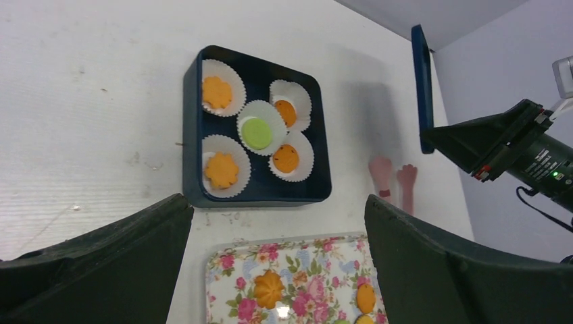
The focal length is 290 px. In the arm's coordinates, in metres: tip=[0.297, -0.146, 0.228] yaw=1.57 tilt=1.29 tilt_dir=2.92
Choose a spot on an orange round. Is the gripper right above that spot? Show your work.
Orange round: pixel (283, 106)
Going straight down, the gripper lands at: (163, 233)
Gap right in the image ≈ 0.145 m
Gap up in the image ≈ 0.198 m
Image right, in the arm's axes = (cos(yaw), sin(yaw)) = (cos(1.57), sin(1.57)) = (0.001, 1.000)
Image up, in the arm's axes = (-sin(yaw), cos(yaw)) = (-1.000, 0.001)
Move = gap right · image right + gap up · image up = 0.145 · (0.001, 1.000) + 0.198 · (-1.000, 0.001) = (-0.198, 0.145) m
Goal = tip + move = (0.297, -0.146) + (-0.198, 0.145) = (0.099, -0.001) m
Length of the move = √((-0.198)² + 0.145²) = 0.245 m
Lined up (within 0.02 m)? 0.245 ≥ 0.02, so no
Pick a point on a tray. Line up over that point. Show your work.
Tray: pixel (253, 69)
Going straight down, the gripper lands at: (163, 233)
Gap right in the image ≈ 0.077 m
Gap up in the image ≈ 0.219 m
Image right, in the arm's axes = (cos(yaw), sin(yaw)) = (cos(1.57), sin(1.57)) = (0.001, 1.000)
Image up, in the arm's axes = (-sin(yaw), cos(yaw)) = (-1.000, 0.001)
Move = gap right · image right + gap up · image up = 0.077 · (0.001, 1.000) + 0.219 · (-1.000, 0.001) = (-0.219, 0.077) m
Goal = tip + move = (0.297, -0.146) + (-0.219, 0.077) = (0.078, -0.069) m
Length of the move = √((-0.219)² + 0.077²) = 0.232 m
Lined up to begin with (within 0.02 m)? 0.232 ≥ 0.02, so no
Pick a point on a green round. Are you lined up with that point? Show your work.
Green round: pixel (255, 129)
Going straight down, the gripper lands at: (163, 233)
Gap right in the image ≈ 0.100 m
Gap up in the image ≈ 0.145 m
Image right, in the arm's axes = (cos(yaw), sin(yaw)) = (cos(1.57), sin(1.57)) = (0.001, 1.000)
Image up, in the arm's axes = (-sin(yaw), cos(yaw)) = (-1.000, 0.001)
Move = gap right · image right + gap up · image up = 0.100 · (0.001, 1.000) + 0.145 · (-1.000, 0.001) = (-0.145, 0.100) m
Goal = tip + move = (0.297, -0.146) + (-0.145, 0.100) = (0.152, -0.046) m
Length of the move = √((-0.145)² + 0.100²) = 0.176 m
Lined up (within 0.02 m)? 0.176 ≥ 0.02, so no
